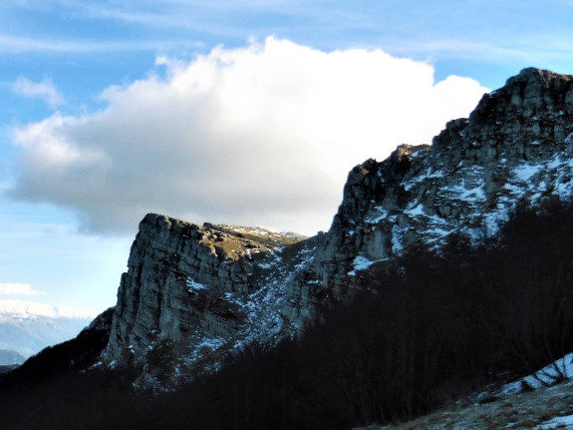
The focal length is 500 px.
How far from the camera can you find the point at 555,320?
104 feet

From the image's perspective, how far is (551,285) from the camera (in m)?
36.2

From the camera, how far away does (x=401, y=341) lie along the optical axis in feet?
165

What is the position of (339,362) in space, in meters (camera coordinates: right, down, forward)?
(5.90, 16.42, 53.76)

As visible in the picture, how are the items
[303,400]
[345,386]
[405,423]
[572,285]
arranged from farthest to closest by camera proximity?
[303,400], [345,386], [572,285], [405,423]

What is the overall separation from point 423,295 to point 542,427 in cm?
5024

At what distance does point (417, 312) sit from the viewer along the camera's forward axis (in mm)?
55876

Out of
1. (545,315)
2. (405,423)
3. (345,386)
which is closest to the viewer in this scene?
(405,423)

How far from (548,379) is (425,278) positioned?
45.3 metres

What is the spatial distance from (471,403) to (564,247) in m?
33.6

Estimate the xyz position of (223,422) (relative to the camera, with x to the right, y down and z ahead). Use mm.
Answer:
(-8538, 28506, 66839)

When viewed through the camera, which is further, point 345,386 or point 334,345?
point 334,345

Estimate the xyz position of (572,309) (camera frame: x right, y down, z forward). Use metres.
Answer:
(21.18, 7.03, 35.09)

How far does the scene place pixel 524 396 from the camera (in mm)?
19866

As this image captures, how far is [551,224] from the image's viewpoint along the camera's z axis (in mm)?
64847

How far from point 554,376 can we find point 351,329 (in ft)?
142

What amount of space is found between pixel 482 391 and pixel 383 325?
86.4 ft

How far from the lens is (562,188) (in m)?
77.5

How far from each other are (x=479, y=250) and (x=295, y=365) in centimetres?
3281

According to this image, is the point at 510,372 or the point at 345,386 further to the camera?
the point at 345,386

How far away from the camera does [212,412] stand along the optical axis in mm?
72391

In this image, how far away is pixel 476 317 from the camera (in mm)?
47642
